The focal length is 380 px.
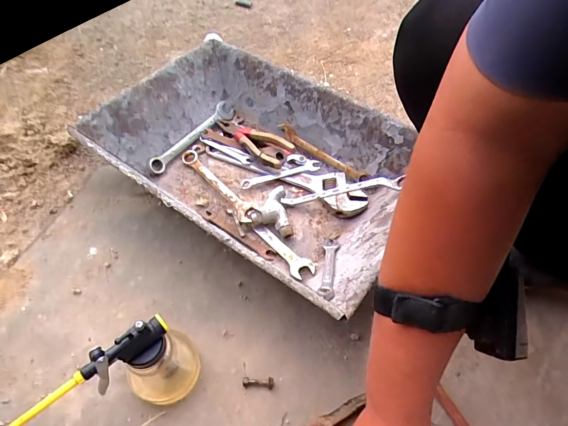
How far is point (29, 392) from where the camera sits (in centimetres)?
44.5

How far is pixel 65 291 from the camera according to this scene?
0.519 m

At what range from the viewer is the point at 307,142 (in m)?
0.670

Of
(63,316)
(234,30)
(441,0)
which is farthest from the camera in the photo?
(234,30)

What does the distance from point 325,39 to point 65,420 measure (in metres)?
0.834

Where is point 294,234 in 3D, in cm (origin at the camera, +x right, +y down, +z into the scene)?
(1.7, 3.3, 57.4)

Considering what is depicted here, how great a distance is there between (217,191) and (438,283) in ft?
1.381

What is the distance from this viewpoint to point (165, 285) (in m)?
0.528

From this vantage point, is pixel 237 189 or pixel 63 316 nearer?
pixel 63 316

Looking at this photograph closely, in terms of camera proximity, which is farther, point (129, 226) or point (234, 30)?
point (234, 30)

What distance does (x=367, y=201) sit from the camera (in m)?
0.591

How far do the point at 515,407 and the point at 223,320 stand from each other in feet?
1.216

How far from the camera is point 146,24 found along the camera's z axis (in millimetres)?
962

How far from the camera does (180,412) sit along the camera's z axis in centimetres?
44.1

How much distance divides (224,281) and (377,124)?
326mm

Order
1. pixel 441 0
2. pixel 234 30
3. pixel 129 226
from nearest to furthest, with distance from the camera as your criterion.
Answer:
pixel 441 0
pixel 129 226
pixel 234 30

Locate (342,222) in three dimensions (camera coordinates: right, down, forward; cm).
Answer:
(9.1, 1.4, 58.9)

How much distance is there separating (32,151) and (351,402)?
2.148ft

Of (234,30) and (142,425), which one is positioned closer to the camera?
(142,425)

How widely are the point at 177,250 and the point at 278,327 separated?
7.42 inches

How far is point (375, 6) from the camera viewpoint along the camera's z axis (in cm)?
93.8

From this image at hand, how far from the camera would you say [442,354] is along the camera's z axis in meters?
0.281

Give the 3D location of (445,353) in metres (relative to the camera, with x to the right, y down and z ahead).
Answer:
(0.120, 0.104, 0.281)
